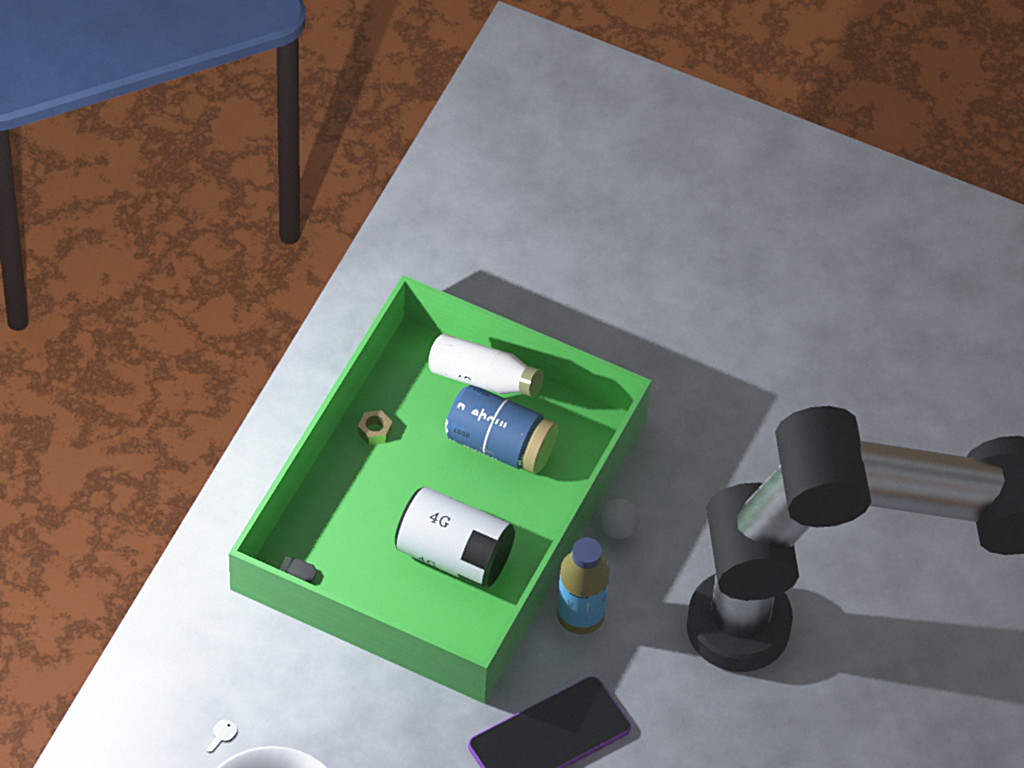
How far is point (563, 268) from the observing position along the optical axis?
462.7 cm

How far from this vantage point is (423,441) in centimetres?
448.9

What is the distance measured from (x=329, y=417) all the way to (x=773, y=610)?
1.713ft

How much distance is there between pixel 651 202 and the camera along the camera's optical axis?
184.34 inches

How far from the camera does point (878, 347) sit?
15.039ft

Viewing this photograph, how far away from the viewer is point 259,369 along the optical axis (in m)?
5.39

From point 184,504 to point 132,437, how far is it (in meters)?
0.12

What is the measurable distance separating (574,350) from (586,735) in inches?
17.35

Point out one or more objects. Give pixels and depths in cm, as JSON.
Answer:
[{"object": "bottle", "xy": [583, 588], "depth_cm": 429.1}, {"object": "can", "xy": [454, 537], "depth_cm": 434.2}]

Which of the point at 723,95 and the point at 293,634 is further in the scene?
the point at 723,95

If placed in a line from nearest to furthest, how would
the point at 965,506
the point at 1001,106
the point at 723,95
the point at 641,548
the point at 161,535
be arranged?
the point at 965,506
the point at 641,548
the point at 723,95
the point at 161,535
the point at 1001,106

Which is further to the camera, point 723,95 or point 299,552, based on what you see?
point 723,95

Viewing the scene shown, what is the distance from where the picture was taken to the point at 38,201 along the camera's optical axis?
5522 millimetres

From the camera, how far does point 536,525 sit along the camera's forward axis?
4.44 meters

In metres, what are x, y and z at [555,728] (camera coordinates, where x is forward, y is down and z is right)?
(4.294, 0.357, 0.045)

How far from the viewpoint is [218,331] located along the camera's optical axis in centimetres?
541.7

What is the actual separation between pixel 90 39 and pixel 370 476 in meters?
0.90

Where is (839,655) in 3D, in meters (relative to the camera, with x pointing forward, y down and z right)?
(4.364, 0.286, 0.345)
